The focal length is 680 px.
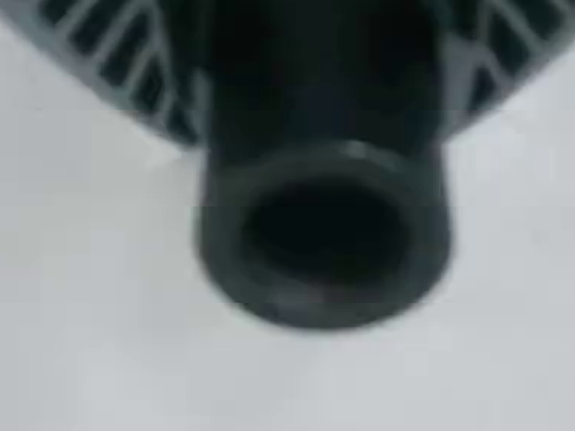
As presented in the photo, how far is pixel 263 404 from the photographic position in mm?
277

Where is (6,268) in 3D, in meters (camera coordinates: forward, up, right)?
(0.275, -0.022, -0.114)

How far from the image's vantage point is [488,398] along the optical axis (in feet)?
0.92

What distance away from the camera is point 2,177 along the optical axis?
278 mm

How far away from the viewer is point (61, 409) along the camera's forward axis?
273 mm

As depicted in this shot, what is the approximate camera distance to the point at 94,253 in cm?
27.7

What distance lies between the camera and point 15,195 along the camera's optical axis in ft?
0.91

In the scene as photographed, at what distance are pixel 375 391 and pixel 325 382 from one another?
0.069ft

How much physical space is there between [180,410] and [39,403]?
57 millimetres

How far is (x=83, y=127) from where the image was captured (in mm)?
280

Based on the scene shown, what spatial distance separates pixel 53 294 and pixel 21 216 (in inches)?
1.36

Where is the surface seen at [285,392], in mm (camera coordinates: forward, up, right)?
(278, -73, -1)

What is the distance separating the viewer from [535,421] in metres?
0.28
